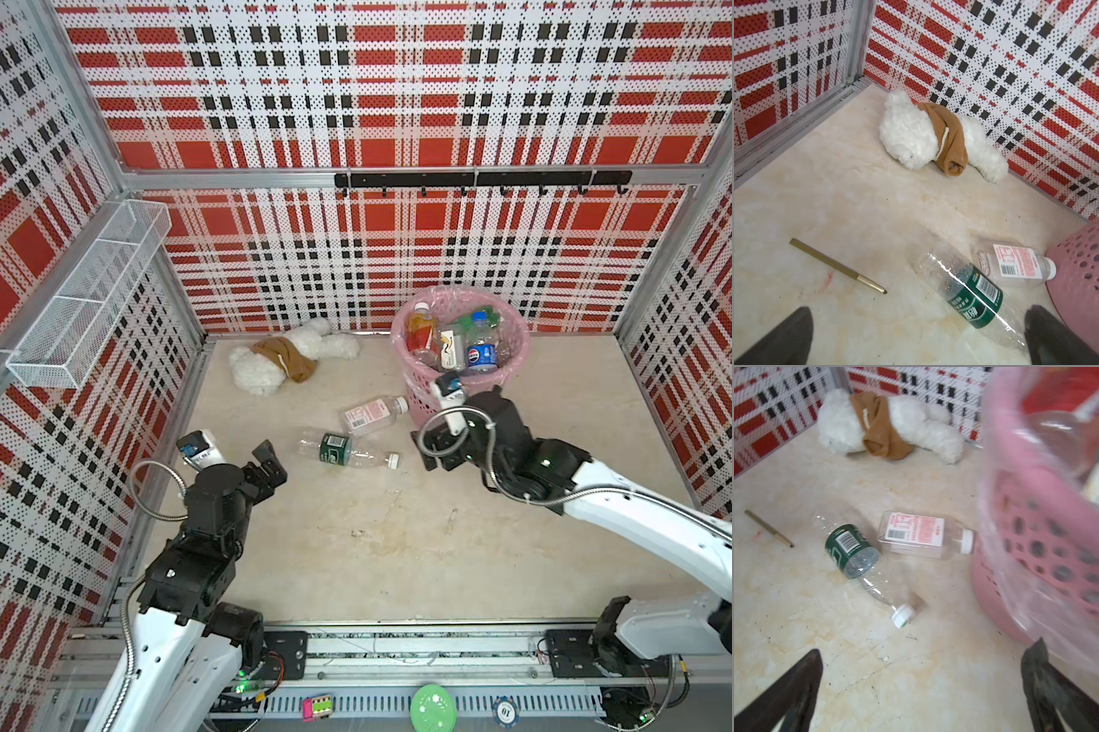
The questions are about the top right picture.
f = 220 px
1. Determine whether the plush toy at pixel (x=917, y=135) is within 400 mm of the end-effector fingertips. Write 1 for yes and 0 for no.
1
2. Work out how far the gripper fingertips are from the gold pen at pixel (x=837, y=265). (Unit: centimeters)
Close to 23.3 cm.
